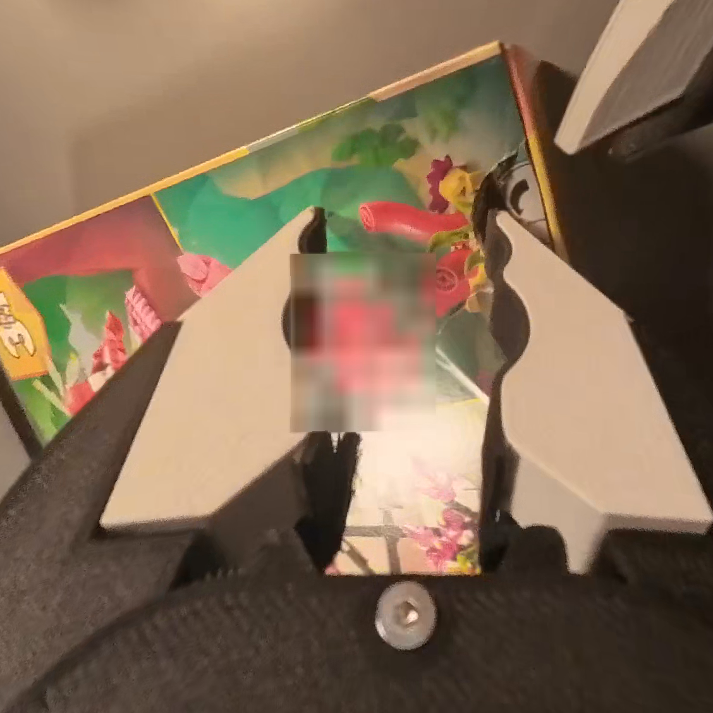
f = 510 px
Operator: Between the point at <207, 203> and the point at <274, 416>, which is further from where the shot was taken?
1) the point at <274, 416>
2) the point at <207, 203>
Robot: 2
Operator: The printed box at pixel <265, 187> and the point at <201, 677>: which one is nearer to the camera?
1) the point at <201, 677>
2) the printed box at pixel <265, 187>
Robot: 1
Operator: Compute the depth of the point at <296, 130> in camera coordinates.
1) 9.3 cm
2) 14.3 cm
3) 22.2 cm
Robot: 2
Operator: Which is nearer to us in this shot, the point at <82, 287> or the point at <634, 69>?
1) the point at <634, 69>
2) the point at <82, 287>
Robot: 1
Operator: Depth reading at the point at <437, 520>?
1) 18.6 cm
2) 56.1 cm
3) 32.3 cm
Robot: 1
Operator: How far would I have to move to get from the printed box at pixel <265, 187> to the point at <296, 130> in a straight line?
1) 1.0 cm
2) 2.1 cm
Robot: 2
